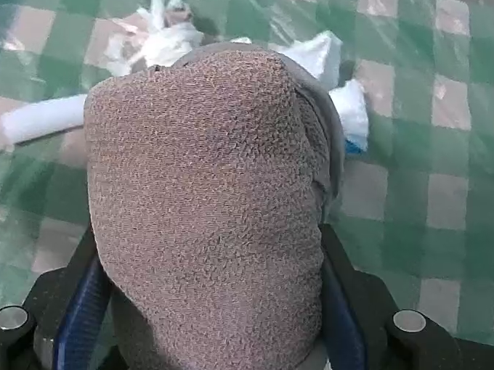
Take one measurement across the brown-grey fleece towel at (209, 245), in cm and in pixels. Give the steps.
Real span ≈ 4.9 cm
Edges: (99, 252), (320, 238)
Span in pixels = √((320 - 99)² + (252 - 238)²) = 221 px
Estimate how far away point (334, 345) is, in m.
0.08
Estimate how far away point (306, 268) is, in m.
0.09
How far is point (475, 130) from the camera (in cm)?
27.5
